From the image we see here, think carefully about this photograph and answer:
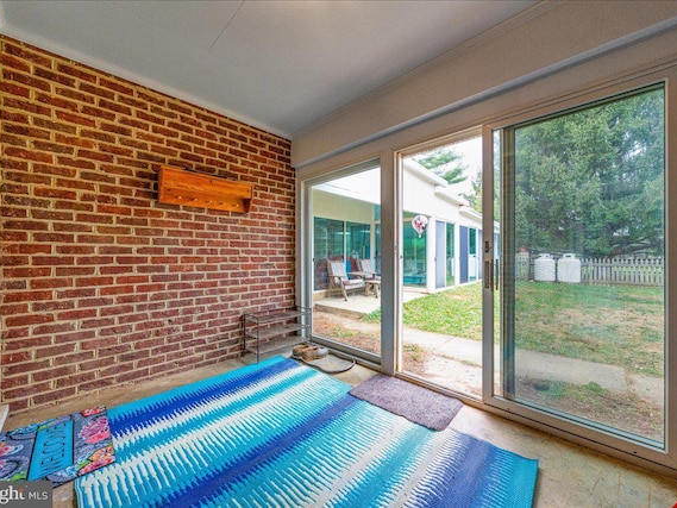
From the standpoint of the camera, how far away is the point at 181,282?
8.84 feet

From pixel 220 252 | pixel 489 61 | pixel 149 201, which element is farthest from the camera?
pixel 220 252

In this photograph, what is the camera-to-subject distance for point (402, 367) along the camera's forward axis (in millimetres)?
2764

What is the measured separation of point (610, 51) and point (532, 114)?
43 cm

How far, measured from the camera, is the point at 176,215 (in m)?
2.66

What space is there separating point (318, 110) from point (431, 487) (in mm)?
3159

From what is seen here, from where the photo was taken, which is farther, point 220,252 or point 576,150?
point 220,252

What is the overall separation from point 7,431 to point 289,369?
183 centimetres

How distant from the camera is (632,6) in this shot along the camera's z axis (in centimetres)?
132

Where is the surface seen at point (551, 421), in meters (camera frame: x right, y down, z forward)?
(1.37, 1.07, 1.69)

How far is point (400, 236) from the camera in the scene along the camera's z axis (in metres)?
2.65

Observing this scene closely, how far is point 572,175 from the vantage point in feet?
5.42

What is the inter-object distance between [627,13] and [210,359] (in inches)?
156

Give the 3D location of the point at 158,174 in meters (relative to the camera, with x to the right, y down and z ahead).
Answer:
(-1.59, -0.71, 2.52)

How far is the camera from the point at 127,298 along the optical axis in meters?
2.41

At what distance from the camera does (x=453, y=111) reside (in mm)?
2120

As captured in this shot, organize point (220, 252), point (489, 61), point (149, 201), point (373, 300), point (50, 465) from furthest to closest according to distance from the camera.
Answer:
1. point (373, 300)
2. point (220, 252)
3. point (149, 201)
4. point (489, 61)
5. point (50, 465)

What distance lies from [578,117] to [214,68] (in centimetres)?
267

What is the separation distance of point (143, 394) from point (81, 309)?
81 centimetres

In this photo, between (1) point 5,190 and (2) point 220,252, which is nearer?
(1) point 5,190

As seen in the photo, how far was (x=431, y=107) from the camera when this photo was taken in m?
2.14

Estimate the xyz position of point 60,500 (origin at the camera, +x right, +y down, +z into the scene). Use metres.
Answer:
(-1.27, 1.13, 1.31)

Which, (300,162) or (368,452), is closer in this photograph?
(368,452)
